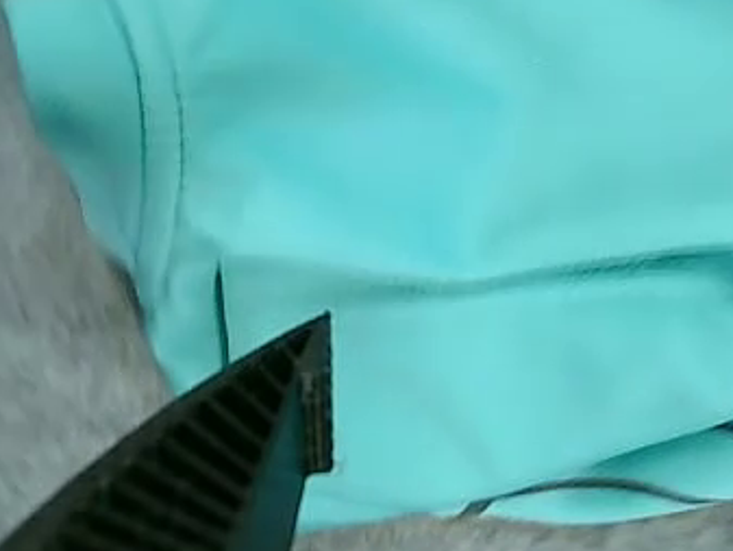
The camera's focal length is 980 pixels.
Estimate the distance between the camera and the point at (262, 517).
10.4 centimetres.
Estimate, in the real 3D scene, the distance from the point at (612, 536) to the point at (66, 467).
13.7 centimetres.
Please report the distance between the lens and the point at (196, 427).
10.6 centimetres.
